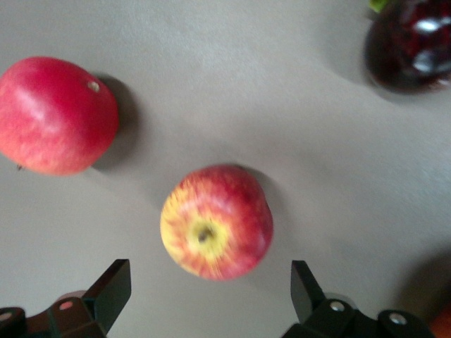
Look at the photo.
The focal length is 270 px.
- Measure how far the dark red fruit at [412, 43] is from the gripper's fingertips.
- 6.5 in away.
